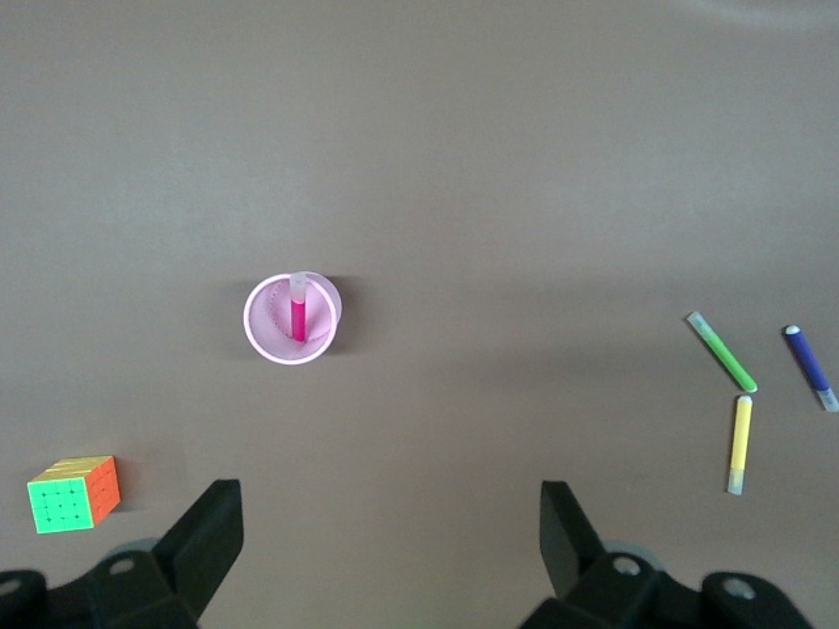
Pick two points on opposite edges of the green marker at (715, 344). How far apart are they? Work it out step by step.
Actual size ≈ 13.1 cm
Opposite edges: (690, 313), (753, 391)
Apparent size = √((753 − 690)² + (391 − 313)²) = 100 px
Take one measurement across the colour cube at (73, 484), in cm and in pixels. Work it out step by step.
Actual size ≈ 7.9 cm
Opposite edges: (70, 459), (79, 530)
Apparent size = √((79 − 70)² + (530 − 459)²) = 72 px
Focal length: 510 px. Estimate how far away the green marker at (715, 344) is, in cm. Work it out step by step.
Distance = focal length × actual size ÷ apparent size = 510 × 13.1 ÷ 100 = 66.8 cm
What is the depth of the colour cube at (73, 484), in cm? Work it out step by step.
Distance = focal length × actual size ÷ apparent size = 510 × 7.9 ÷ 72 = 56.0 cm
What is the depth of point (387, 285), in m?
0.593
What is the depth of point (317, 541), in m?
0.635
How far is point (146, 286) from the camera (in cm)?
57.1
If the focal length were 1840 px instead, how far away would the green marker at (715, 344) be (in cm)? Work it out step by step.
Distance = focal length × actual size ÷ apparent size = 1840 × 13.1 ÷ 100 = 241.0 cm
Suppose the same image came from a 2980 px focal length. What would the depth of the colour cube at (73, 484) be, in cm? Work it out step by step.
Distance = focal length × actual size ÷ apparent size = 2980 × 7.9 ÷ 72 = 327.0 cm
